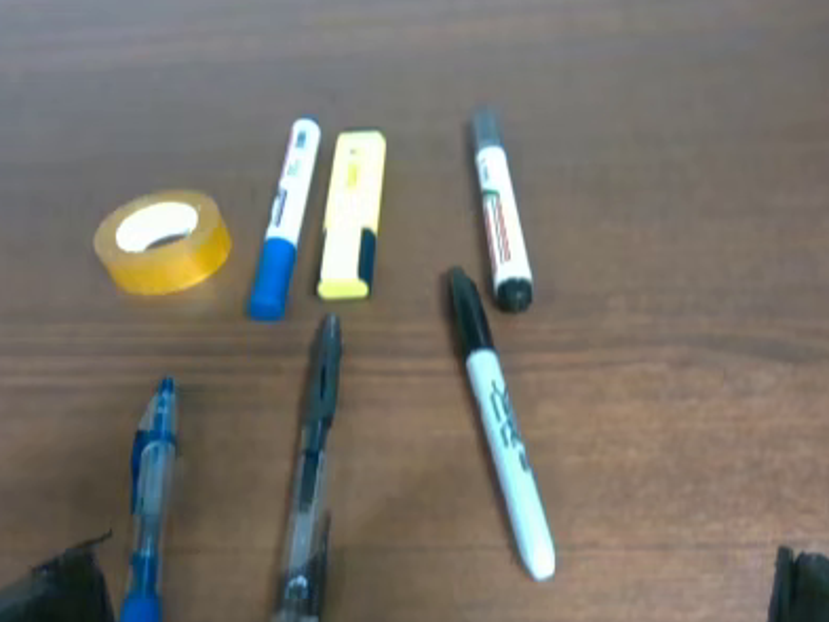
Prompt: Which direction word would guide someone correctly about where the yellow highlighter located at (x=361, y=146) is relative to the yellow tape roll located at (x=155, y=266), left or right?
Response: right

Prompt: Which direction, left or right, in the image should the black cap located at (x=465, y=302) be carried to place it onto the yellow tape roll located at (x=155, y=266)?
Response: left

